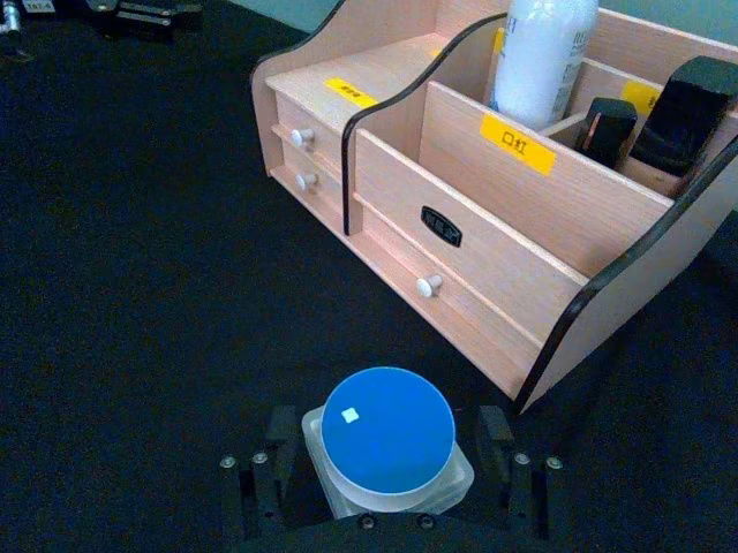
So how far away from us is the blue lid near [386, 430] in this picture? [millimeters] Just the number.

180

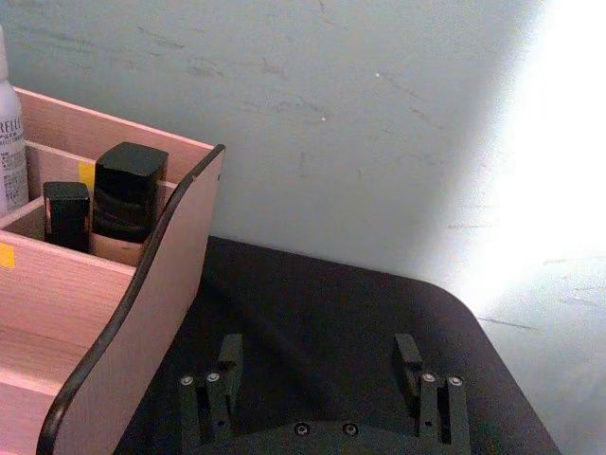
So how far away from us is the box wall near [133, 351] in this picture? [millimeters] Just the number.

187

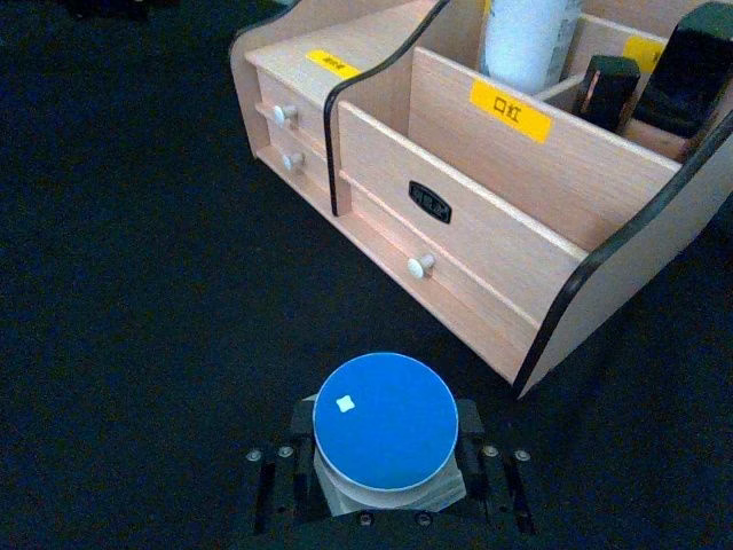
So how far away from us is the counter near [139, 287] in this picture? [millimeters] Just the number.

285

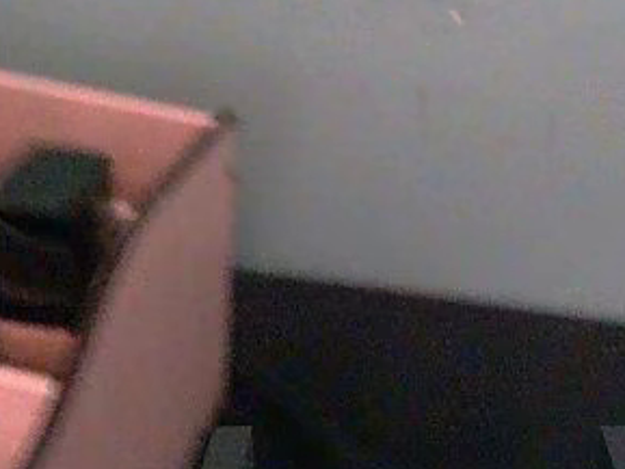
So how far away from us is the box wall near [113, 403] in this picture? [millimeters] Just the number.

257

